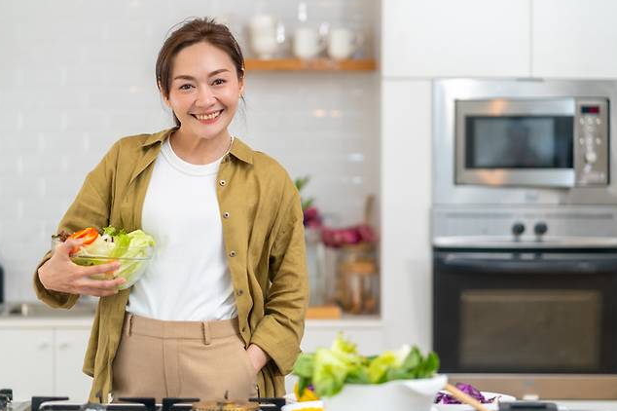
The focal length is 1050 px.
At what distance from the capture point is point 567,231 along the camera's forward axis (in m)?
4.38

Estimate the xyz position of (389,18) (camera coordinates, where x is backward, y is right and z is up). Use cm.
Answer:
(-435, 33, 77)

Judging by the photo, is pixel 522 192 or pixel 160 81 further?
pixel 522 192

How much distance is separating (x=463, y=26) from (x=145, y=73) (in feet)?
5.03

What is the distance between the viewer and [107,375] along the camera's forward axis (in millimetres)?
2579

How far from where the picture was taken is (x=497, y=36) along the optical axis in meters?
4.35

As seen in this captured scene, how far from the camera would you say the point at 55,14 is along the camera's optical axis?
4939mm

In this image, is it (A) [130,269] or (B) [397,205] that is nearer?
(A) [130,269]

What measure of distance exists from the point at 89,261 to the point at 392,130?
2.27m

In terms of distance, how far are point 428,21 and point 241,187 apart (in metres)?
1.98

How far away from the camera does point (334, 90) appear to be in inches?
196

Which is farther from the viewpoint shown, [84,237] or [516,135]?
[516,135]

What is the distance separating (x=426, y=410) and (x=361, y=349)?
2602 mm

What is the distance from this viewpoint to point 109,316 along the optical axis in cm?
256

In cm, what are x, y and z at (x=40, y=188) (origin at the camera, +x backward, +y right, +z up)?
(-495, -126, 8)

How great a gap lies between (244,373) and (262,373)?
0.36ft

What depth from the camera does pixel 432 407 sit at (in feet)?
6.68

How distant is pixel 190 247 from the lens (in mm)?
2553

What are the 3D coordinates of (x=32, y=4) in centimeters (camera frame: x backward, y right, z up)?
(-493, -129, 94)

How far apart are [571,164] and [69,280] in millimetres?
2622

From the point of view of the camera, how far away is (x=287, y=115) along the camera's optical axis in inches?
196
